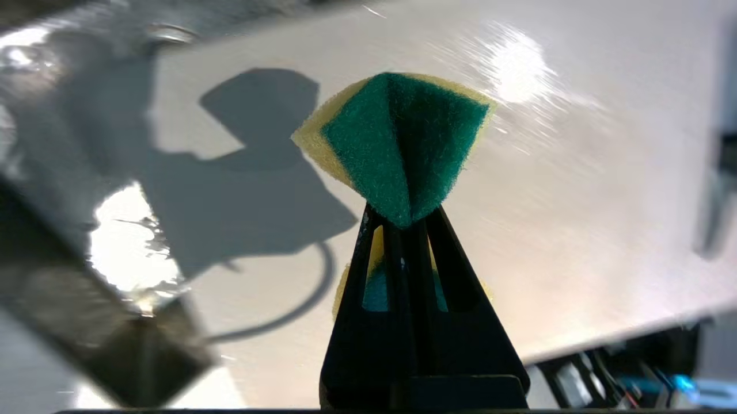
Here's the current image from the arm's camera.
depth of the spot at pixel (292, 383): 15.2 inches.
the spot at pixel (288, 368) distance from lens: 14.8 inches.
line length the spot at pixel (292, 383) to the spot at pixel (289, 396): 0.8 inches.
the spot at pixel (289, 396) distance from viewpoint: 15.5 inches.
